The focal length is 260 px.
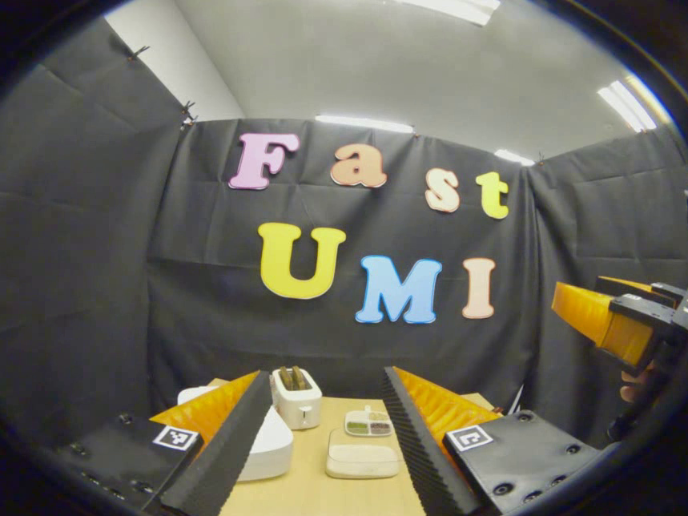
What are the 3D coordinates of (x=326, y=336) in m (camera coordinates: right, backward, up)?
(-0.068, -0.983, -0.357)

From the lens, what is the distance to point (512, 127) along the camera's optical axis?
2.040 meters

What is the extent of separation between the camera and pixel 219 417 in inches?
3.76

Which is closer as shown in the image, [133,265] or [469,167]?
[133,265]

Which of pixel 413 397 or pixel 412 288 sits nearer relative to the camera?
pixel 413 397

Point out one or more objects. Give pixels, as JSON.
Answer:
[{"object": "table", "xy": [311, 505]}]

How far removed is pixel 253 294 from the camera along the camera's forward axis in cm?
99.8

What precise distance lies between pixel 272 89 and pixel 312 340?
2.861 meters

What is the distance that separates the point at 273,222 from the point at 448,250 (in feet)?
2.498

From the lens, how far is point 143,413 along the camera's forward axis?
687mm

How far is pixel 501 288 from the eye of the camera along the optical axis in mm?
954

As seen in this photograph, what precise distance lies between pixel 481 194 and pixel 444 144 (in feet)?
1.170

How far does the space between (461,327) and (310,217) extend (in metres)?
0.828

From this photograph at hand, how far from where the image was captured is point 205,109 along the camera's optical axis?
1.846 meters

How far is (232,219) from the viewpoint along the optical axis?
104.8 cm

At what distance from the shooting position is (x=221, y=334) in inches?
37.75

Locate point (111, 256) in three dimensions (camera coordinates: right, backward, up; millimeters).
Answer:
(-909, -693, 9)

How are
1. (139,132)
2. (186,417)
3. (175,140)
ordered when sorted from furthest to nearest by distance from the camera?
(175,140) > (139,132) > (186,417)
